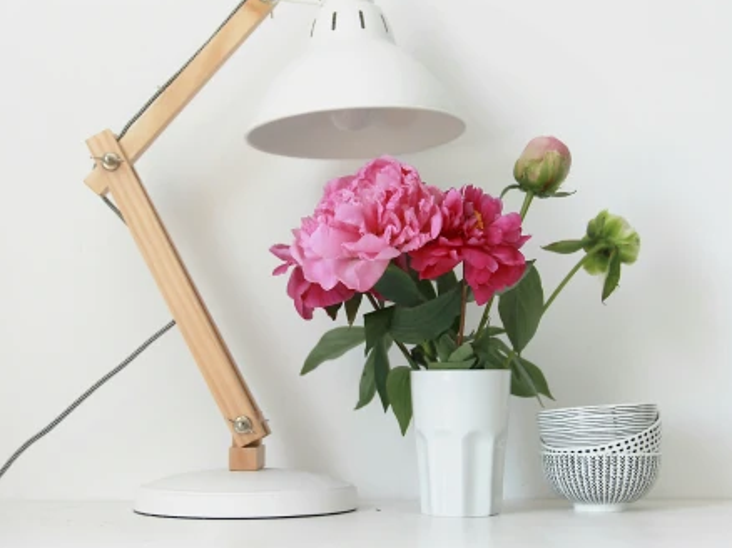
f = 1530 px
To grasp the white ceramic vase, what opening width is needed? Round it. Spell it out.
seven centimetres
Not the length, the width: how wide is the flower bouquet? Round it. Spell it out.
twenty-nine centimetres
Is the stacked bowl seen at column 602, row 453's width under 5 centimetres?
no
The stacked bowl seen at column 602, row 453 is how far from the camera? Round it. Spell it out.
one hundred twenty-seven centimetres
